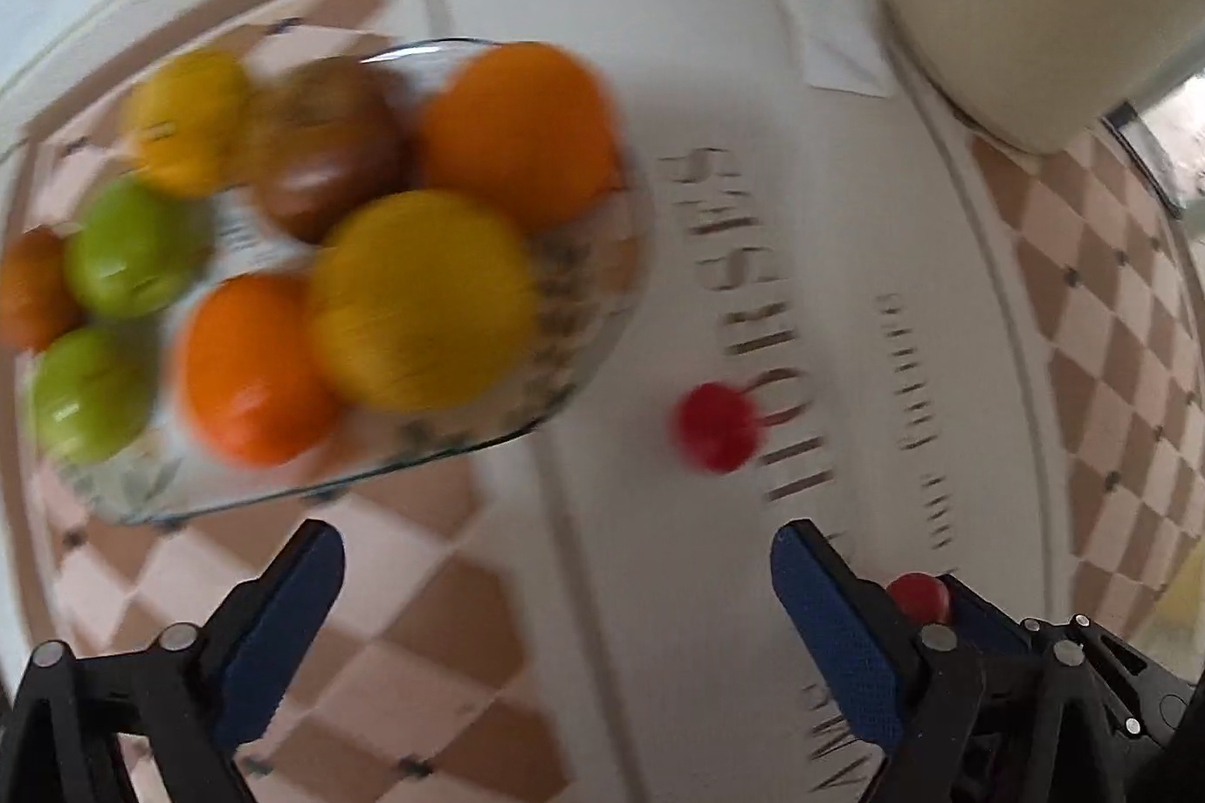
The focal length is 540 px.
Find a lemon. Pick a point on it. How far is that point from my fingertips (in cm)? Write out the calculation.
Where the fingertips would meet: at (554, 507), depth ≈ 13.1 cm
Lemon: at (422, 285), depth ≈ 12.3 cm
Ahead = object depth - fingertip depth = 12.3 - 13.1 = -0.8 cm
Right of the fingertips ≈ -3.1 cm
Down from the fingertips ≈ -5.4 cm
Straight-line distance = √(ahead² + right² + down²) = √((-0.8)² + (-3.1)² + (-5.4)²) = 6.3 cm
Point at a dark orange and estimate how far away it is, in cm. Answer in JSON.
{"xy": [252, 392], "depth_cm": 13.4}
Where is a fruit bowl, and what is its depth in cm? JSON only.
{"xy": [587, 262], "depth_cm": 17.3}
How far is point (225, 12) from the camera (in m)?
0.22
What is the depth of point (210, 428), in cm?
13.4
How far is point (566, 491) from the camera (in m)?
0.18
